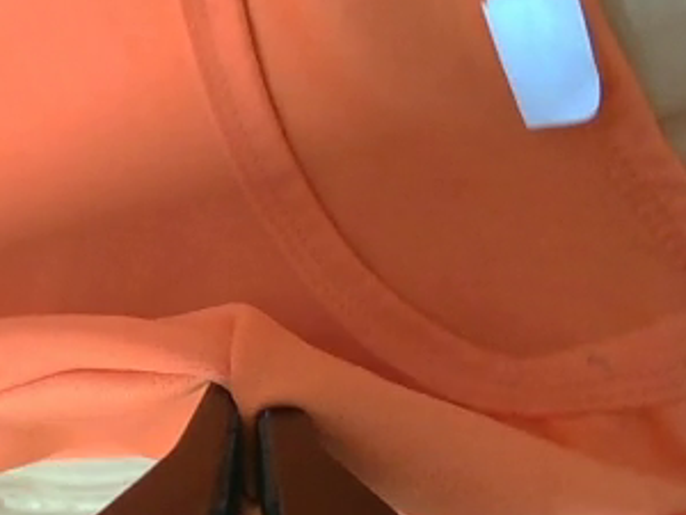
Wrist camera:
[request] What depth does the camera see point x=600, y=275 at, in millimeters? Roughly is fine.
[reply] Around 188 mm
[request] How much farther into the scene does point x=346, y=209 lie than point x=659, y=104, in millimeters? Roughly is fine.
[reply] Around 36 mm
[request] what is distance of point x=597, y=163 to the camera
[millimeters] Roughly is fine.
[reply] Around 180 mm
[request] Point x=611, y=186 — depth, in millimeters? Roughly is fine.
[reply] Around 181 mm
